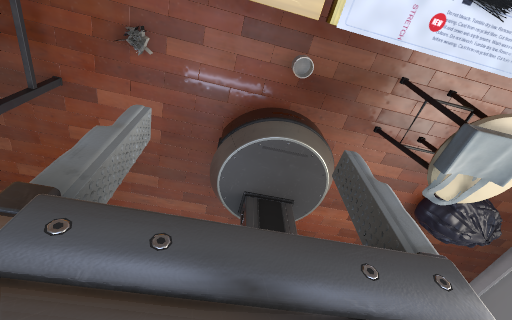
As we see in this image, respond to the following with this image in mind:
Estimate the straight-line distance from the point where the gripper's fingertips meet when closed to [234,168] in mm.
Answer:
915

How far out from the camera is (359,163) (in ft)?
0.469

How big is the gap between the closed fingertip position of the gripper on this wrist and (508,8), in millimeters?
408

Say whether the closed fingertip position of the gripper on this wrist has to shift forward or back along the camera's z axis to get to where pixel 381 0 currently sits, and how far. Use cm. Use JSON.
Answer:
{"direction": "forward", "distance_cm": 17.6}

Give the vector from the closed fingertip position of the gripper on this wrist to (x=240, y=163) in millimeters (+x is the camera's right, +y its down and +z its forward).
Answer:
(-59, 23, 898)

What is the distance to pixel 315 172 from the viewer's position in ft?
3.550

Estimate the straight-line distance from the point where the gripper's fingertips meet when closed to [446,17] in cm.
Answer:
36.0

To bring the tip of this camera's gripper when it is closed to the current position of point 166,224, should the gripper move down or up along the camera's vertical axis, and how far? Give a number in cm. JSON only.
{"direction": "down", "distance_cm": 2.4}

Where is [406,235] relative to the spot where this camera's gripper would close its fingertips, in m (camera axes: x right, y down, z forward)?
(0.062, 0.038, -0.052)

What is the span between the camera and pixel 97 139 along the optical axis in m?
0.102

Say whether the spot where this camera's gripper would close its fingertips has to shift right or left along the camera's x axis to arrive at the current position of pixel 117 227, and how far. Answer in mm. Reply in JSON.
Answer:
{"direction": "left", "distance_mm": 27}

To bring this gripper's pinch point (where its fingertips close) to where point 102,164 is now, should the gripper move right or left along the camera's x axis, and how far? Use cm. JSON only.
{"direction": "left", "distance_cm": 5.1}

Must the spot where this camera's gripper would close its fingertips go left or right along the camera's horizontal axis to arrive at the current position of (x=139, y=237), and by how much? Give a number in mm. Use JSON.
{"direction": "left", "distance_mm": 21}

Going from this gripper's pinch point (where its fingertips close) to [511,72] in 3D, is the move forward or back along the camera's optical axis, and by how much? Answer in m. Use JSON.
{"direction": "forward", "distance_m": 0.227}

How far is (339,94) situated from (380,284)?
3.941 feet

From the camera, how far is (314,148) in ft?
3.378

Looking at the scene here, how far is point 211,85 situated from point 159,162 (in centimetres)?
49.8

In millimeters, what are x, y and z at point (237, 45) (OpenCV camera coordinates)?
(-74, -460, 1049)

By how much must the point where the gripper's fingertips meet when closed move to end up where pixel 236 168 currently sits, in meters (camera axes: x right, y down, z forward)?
(-0.076, 0.044, 0.911)

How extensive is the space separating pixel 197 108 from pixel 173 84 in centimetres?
14.2
